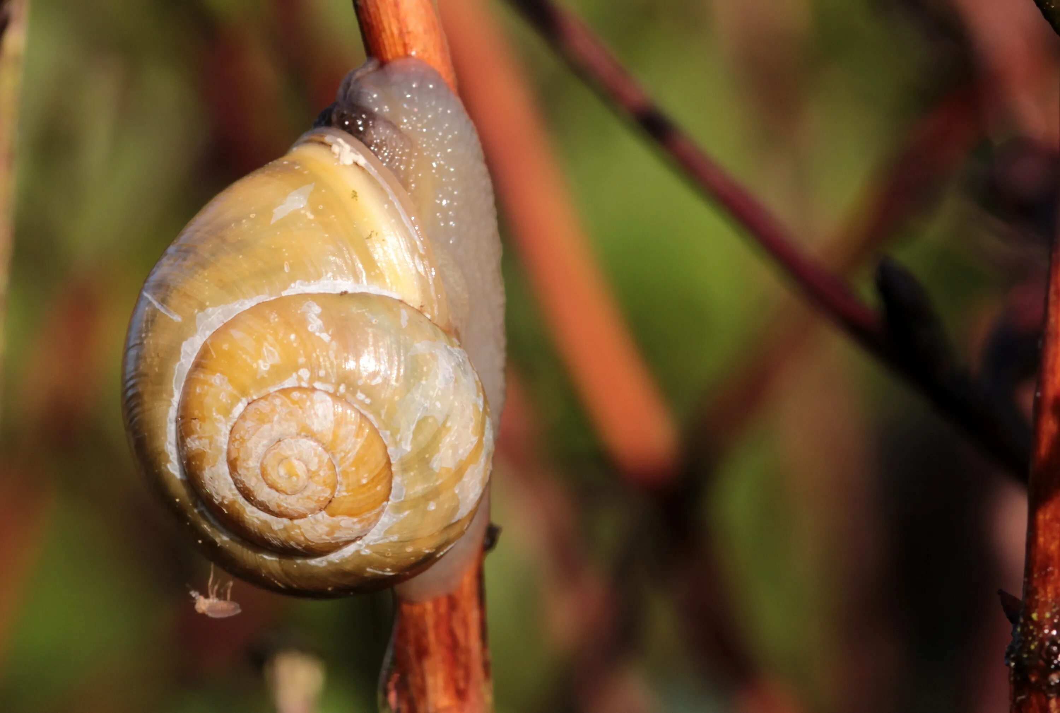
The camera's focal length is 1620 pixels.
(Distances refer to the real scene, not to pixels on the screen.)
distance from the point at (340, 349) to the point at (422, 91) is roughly 12 mm
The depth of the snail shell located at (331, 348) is 71 mm.
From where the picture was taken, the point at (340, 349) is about 71 mm away.
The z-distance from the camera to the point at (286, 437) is 71 mm.
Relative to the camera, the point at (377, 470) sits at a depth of 71 mm.
